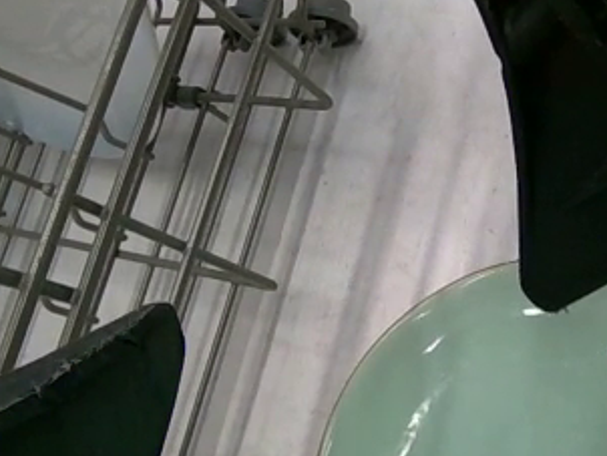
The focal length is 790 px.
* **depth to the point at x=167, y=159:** 45.7 centimetres
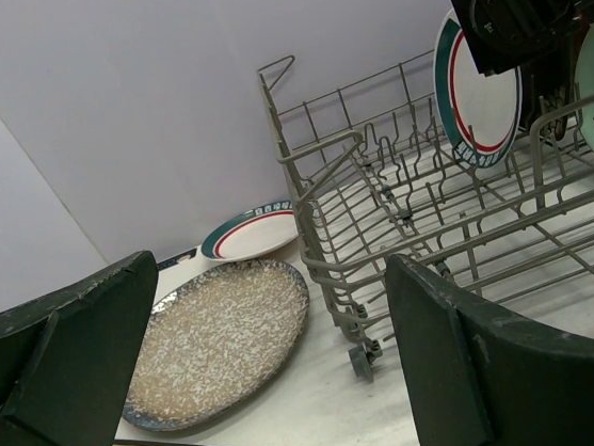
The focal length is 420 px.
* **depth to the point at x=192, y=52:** 63.8 centimetres
